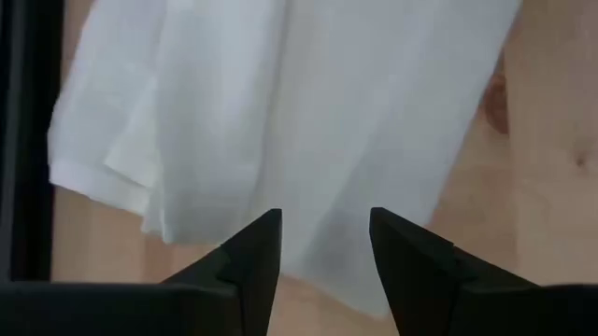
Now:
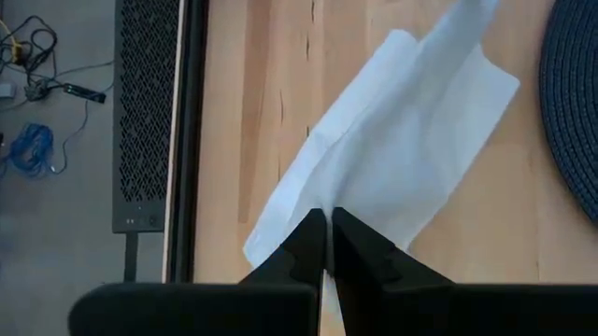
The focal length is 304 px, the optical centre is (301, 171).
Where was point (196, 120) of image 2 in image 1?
[41, 106]
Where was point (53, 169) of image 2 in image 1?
out of view
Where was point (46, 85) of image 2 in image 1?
out of view
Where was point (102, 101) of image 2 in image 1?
out of view
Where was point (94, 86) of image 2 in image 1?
out of view
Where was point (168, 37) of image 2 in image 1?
out of view
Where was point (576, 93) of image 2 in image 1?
out of view
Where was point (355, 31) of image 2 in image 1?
out of view
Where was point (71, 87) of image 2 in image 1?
out of view
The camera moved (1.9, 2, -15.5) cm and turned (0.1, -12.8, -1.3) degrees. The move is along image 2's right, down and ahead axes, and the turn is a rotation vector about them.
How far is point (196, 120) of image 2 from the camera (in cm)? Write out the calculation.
In image 1: (41, 106)
Lens distortion: small
Without the rotation = (41, 106) rotated by (-0.1, 12.8, 1.3) degrees = (142, 111)
Disparity in x = 142 − 196 = -54 px
Pixels from centre = 142 − 301 = -159 px
Depth = (focal length × move right − pixels from centre × move ahead) ÷ disparity = (304 × 1.9 − (-159) × (-15.5)) ÷ (-54) = (577.6 − 2464.5) ÷ (-54) = -1886.9 ÷ (-54) = 34.9 cm
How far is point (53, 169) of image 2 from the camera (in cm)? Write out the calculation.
In image 1: out of view, so can't triangulate
Depth ≈ 170.5 cm
